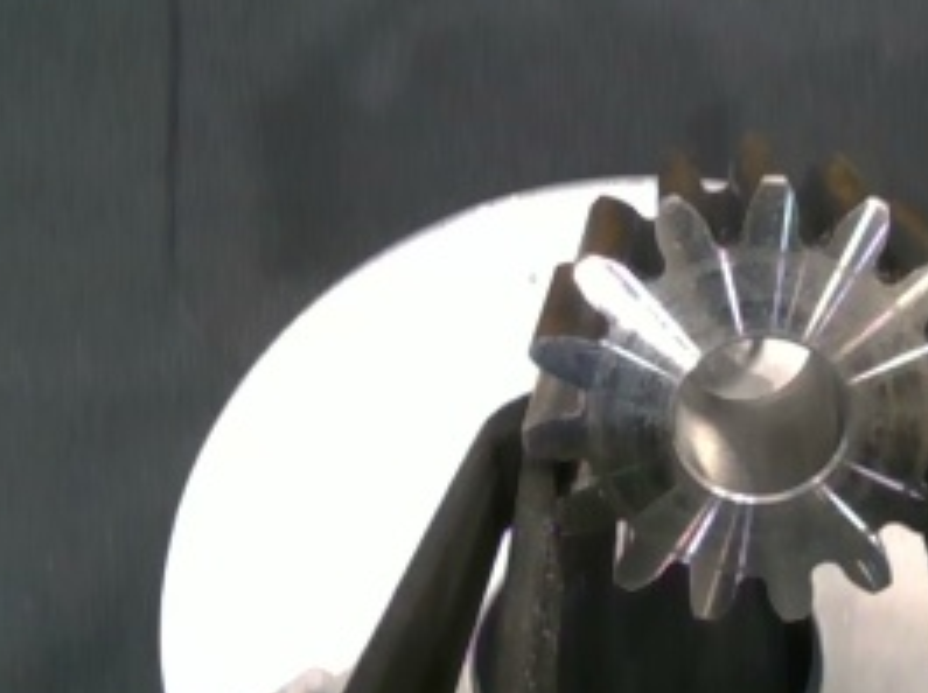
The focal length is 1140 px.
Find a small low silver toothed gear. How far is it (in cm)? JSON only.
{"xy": [761, 386], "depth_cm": 9.9}
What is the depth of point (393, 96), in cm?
14.9
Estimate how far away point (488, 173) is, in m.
0.152
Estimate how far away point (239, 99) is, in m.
0.149
